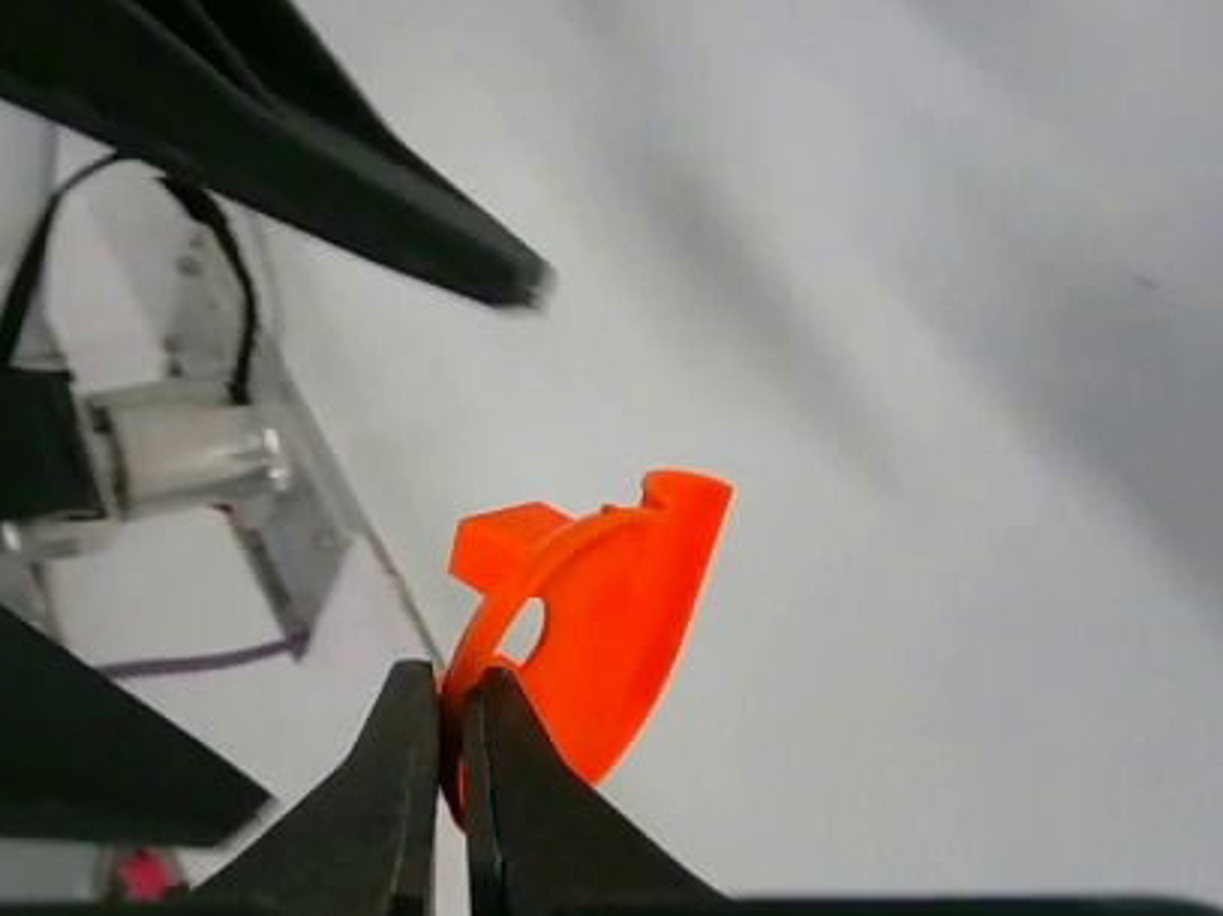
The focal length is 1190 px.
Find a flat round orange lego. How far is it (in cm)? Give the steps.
Location: (605, 623)
Opposite edges: (449, 560), (682, 641)
Size in the image = sqrt((682 - 449)^2 + (641 - 560)^2) = 247 px
True size: about 3.4 cm
Distance = focal length * true size / size in the image = 1190 * 3.4 / 247 = 16.4 cm
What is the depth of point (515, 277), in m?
0.139
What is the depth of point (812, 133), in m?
0.283
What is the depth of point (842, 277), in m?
0.285
